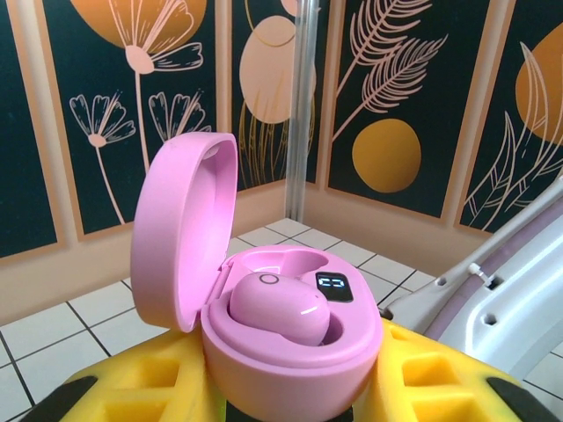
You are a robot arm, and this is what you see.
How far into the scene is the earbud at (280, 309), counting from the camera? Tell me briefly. That's 2.7 inches.
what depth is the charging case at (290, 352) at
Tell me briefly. Looks like 2.5 inches.
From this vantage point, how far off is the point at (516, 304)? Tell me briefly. It's 6.8 inches away.
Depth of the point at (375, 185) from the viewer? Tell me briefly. 34.6 inches.
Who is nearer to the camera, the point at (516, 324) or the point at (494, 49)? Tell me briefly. Pretty sure it's the point at (516, 324).
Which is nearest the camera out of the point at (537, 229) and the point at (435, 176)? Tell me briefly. Should be the point at (537, 229).
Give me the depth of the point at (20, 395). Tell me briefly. Depth: 17.4 inches.
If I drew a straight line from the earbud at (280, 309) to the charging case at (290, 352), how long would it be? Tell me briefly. My estimate is 0.4 inches.
